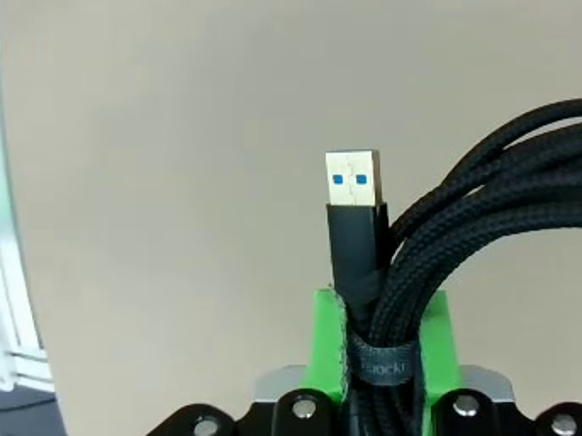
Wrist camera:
What's the camera's distance to point (x=360, y=41)? (in cm)
=> 31.7
Find the depth of point (x=548, y=367). (in cm)
=> 38.1
What distance is point (x=209, y=257) from the camera at? (in cm)
=> 38.4
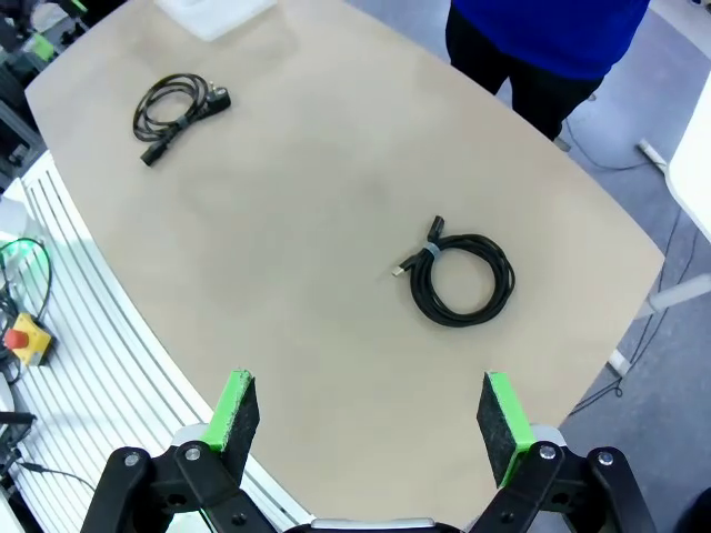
What's the camera's distance to point (x=68, y=408)? (in cm)
=> 59.6
Find the depth of point (x=594, y=22). (in cm)
=> 45.5
What distance is point (x=131, y=114) from the camera at? (in cm)
=> 58.3
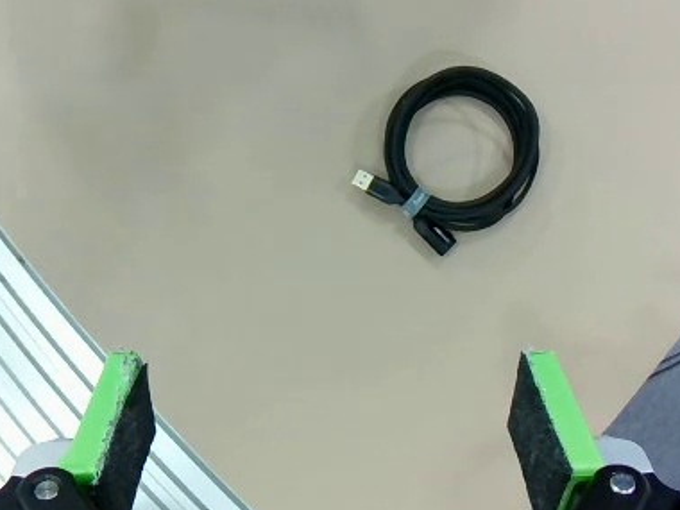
What's the camera's distance to point (x=271, y=113)? (in cm)
=> 48.6
Find the depth of point (x=154, y=194). (in cm)
=> 47.9
What distance is point (x=299, y=179) from the camera at? (in cm)
=> 48.0
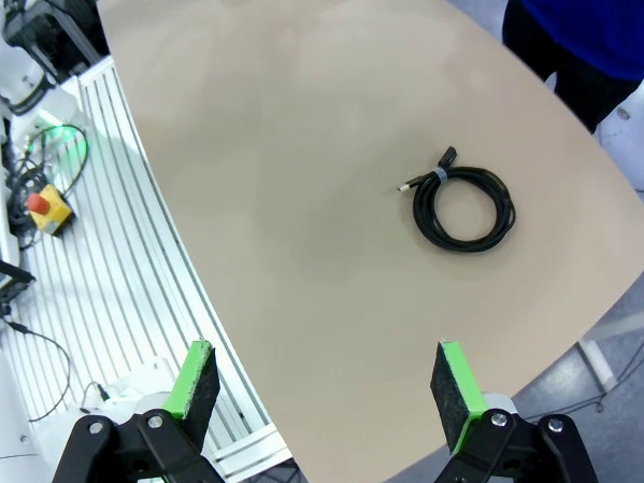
What's the camera's distance to point (x=611, y=472)? (in cm)
=> 102.2
Find the depth of point (x=600, y=479). (in cm)
=> 102.5
What distance is point (x=216, y=422) from the camera at? (in cm)
=> 55.5
